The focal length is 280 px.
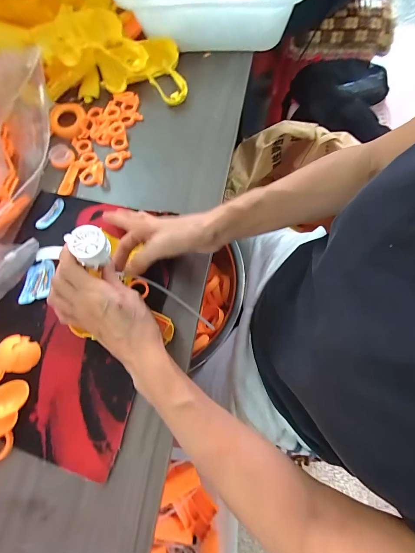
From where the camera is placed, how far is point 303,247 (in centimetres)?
38.3

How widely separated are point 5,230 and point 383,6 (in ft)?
3.874

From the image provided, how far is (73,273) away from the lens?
27.9 centimetres

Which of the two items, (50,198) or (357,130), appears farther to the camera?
(357,130)

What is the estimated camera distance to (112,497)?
11.42 inches

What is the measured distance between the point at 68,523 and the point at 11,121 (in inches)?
20.96

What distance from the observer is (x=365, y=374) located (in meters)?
0.174

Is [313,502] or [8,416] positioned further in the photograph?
[8,416]

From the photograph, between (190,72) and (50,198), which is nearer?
(50,198)

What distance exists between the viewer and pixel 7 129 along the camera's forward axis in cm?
43.0

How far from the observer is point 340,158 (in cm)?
30.4

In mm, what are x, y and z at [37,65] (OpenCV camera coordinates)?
(-245, -305, 407)

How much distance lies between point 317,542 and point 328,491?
0.163 feet

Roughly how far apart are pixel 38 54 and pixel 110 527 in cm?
59.9

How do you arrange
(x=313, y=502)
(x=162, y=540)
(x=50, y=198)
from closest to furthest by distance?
(x=313, y=502), (x=50, y=198), (x=162, y=540)

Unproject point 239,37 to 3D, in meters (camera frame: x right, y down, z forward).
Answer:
(0.052, -0.384, 0.445)

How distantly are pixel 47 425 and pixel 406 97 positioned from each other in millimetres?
2022

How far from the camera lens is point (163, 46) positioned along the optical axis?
45.1 centimetres

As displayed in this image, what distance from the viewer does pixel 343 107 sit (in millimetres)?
678

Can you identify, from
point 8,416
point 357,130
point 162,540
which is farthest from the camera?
point 357,130

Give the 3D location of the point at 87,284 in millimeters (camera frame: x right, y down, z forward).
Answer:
(-118, 8, 275)

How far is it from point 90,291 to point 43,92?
32.9cm

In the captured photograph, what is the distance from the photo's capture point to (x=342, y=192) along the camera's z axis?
312mm
